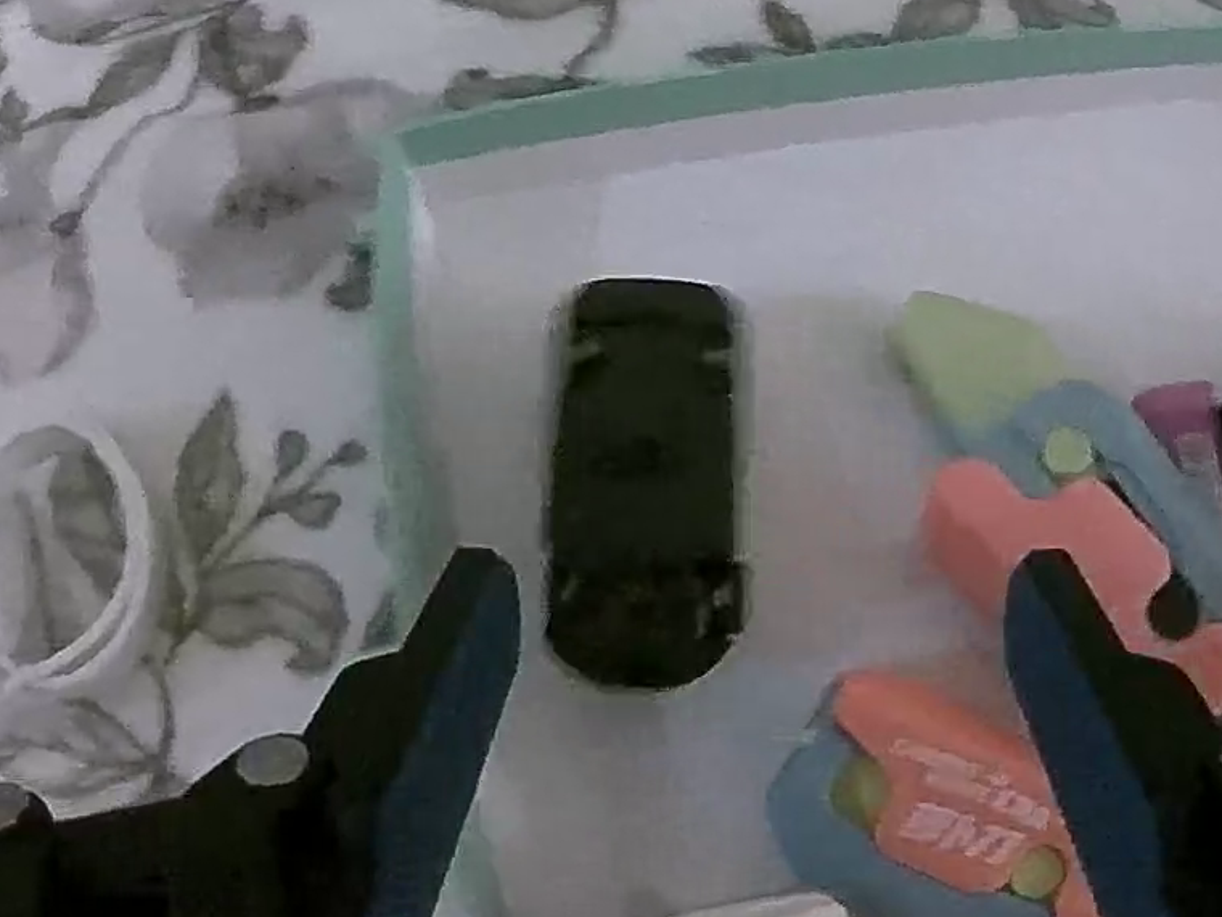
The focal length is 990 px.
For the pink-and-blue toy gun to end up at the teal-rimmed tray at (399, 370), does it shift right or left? Left.
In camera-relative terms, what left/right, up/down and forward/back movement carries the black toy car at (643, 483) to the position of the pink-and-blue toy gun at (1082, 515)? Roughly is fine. Right: 3 in, down: 0 in, forward: 0 in.
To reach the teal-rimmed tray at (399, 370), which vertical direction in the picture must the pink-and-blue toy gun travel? Up.
